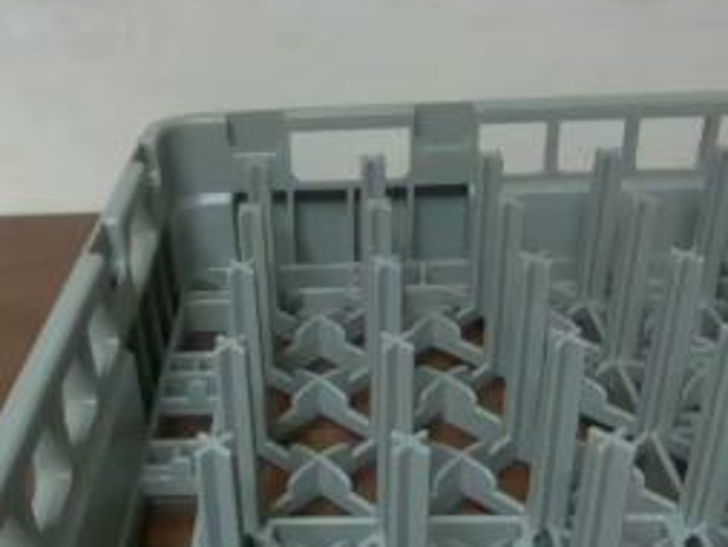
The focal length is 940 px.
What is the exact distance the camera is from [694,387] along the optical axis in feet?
1.259

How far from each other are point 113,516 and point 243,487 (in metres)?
0.045

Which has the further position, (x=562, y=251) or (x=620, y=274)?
(x=562, y=251)

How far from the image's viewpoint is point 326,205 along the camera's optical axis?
47.4 centimetres

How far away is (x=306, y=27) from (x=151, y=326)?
24.8 centimetres

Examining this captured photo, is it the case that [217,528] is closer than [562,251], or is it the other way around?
[217,528]

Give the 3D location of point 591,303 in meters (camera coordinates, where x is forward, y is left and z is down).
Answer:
(0.461, -0.108, 0.015)

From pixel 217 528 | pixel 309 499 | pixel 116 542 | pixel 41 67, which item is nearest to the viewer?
pixel 217 528

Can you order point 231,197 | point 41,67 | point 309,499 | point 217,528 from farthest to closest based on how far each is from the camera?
point 41,67, point 231,197, point 309,499, point 217,528

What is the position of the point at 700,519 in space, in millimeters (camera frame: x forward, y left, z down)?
(327, -114, 85)

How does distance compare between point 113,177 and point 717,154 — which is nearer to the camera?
point 717,154

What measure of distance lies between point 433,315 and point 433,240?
0.050 meters

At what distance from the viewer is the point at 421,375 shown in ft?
1.360

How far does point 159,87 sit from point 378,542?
363 mm

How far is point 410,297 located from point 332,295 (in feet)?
0.127

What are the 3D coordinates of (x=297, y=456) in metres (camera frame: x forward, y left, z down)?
(0.359, 0.026, 0.071)

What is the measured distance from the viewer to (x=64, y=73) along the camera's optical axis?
57.7 cm

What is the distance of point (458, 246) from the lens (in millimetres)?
485

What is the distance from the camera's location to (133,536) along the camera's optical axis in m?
0.321

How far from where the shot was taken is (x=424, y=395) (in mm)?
393

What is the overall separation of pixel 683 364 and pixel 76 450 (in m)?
0.231

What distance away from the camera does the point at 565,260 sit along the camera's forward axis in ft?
1.554

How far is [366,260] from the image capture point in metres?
0.443
